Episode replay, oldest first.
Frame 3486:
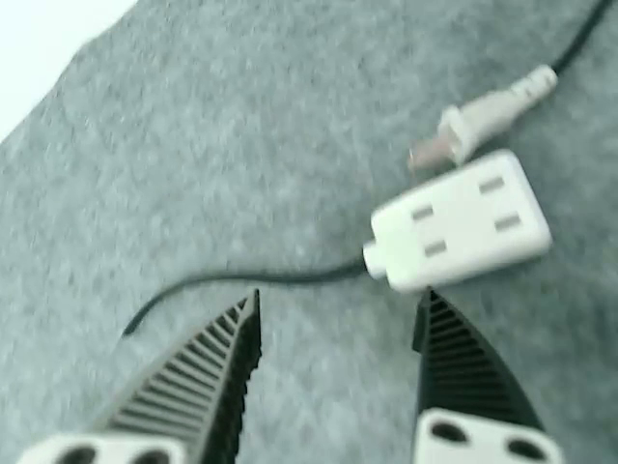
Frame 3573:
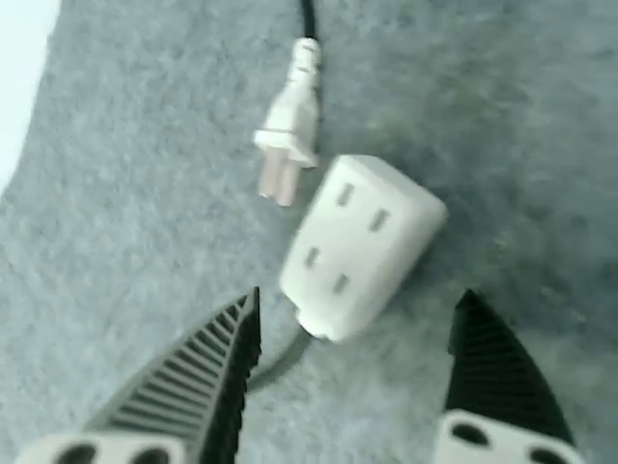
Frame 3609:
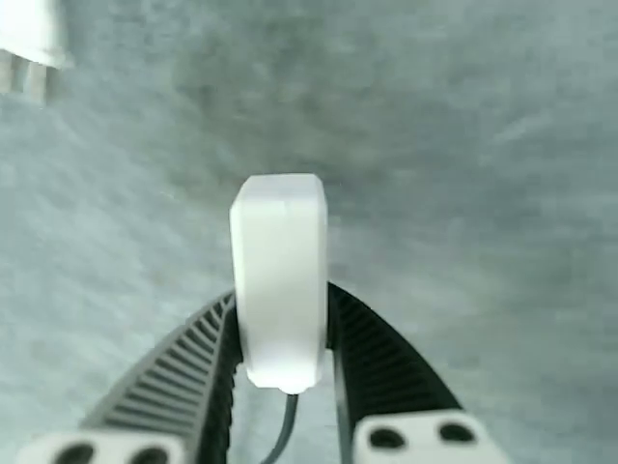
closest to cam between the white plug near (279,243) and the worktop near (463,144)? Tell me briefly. The white plug, I think.
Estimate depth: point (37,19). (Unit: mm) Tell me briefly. It's about 143 millimetres away.
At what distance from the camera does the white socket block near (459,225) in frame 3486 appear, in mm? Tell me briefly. Close to 134 millimetres.
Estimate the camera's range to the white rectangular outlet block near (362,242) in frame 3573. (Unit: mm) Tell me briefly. 118 millimetres, roughly.
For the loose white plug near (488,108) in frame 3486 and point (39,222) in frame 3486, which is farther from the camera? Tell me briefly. Point (39,222) in frame 3486, I'd say.
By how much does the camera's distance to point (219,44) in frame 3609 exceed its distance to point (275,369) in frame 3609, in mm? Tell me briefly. About 24 millimetres further away.
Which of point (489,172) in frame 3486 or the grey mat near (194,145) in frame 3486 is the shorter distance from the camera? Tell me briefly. Going with point (489,172) in frame 3486.
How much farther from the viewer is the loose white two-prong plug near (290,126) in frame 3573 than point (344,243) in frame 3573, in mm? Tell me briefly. Approximately 21 millimetres.
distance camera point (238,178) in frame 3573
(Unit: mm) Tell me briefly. Maybe 172 millimetres.
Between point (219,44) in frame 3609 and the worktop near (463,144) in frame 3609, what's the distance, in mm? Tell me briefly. Roughly 84 millimetres in a straight line.
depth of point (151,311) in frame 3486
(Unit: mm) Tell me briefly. Close to 209 millimetres.
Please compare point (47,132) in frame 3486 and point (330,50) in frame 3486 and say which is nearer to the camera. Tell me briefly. Point (330,50) in frame 3486 is in front.
